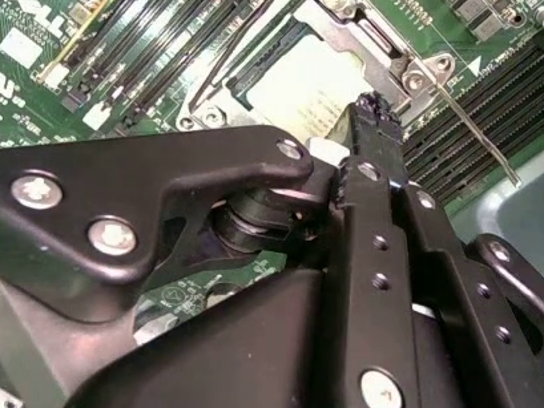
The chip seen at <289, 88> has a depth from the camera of 20.6 centimeters.
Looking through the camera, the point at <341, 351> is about 6.8 centimeters away.
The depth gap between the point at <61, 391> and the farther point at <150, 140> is 2.9 centimeters.
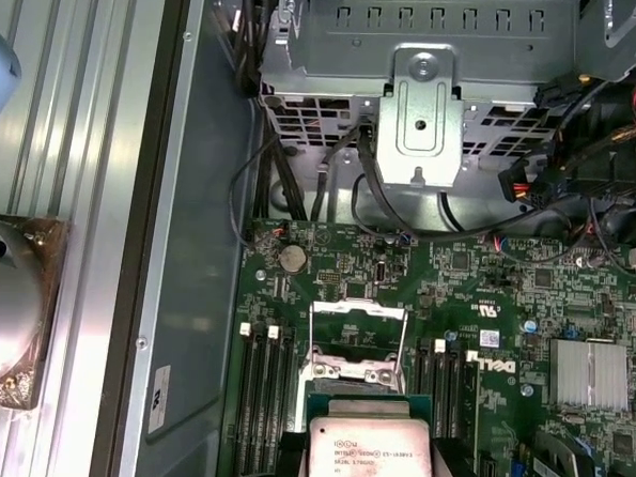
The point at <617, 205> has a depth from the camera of 28.6 centimeters.
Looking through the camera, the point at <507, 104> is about 24.6 centimeters away.
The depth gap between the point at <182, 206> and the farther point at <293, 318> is 11.9 centimeters.
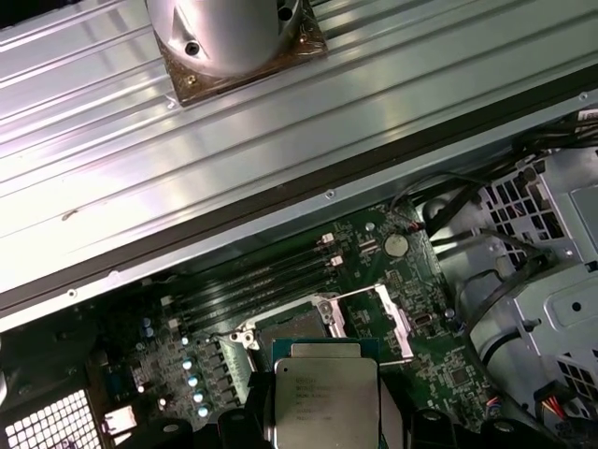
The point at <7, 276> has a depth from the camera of 36.1 centimeters.
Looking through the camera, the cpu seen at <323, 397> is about 14.5 centimeters away.
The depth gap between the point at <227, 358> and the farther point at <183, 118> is 5.2 centimeters.
